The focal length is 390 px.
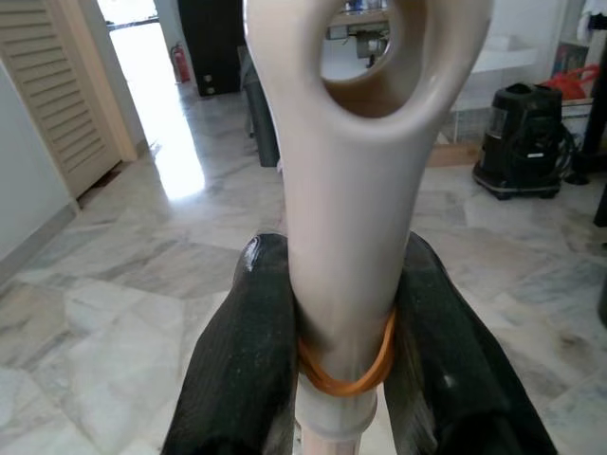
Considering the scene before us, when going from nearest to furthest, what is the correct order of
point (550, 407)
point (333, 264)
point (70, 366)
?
point (333, 264), point (550, 407), point (70, 366)

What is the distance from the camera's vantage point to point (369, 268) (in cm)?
6.3

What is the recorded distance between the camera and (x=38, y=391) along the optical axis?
999 millimetres

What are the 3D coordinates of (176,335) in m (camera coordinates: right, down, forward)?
(-0.381, 0.316, 1.113)

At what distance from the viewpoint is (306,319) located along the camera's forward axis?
2.80 inches

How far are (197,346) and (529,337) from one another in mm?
1098

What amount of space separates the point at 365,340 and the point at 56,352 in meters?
1.319

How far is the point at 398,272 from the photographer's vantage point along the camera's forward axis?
68 mm

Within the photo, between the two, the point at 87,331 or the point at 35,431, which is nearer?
the point at 35,431

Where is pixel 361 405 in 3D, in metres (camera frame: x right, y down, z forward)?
(0.013, 0.042, 0.091)

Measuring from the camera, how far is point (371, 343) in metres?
0.073

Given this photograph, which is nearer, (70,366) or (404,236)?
(404,236)

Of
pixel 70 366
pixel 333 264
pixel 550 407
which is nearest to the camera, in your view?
pixel 333 264

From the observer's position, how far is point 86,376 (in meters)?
1.020

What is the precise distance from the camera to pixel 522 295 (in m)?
1.089

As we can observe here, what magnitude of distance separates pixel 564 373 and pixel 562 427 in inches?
5.01

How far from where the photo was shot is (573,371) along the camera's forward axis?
887 mm

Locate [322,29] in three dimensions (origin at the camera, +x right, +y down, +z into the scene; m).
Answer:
(0.002, -0.032, 0.062)

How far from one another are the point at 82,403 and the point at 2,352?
0.390 m

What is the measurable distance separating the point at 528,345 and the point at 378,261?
107.2 cm

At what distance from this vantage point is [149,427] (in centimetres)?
88.0

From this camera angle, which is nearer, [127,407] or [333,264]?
[333,264]

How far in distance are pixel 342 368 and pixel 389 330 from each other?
12mm
